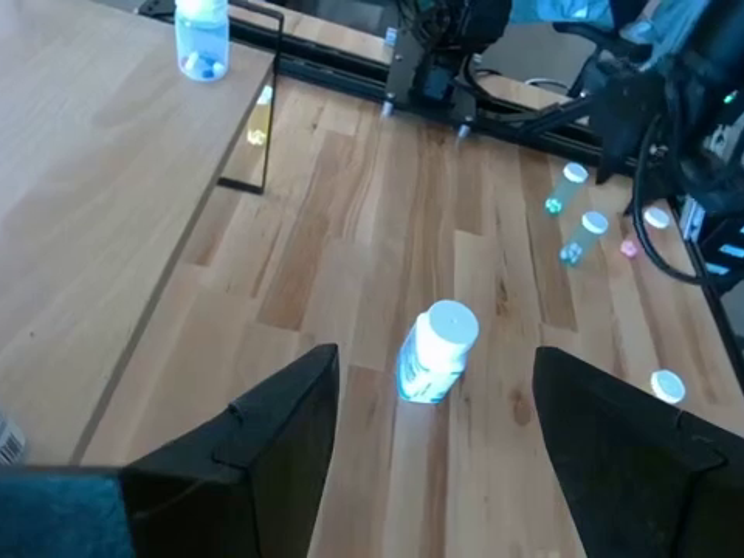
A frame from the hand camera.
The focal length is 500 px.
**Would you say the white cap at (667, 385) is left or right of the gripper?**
Right

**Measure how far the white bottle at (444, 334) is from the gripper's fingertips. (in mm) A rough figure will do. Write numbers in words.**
Two hundred forty-seven millimetres

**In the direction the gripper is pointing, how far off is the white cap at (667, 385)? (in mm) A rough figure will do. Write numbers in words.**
Two hundred sixty-one millimetres

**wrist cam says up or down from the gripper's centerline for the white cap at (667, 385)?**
Down

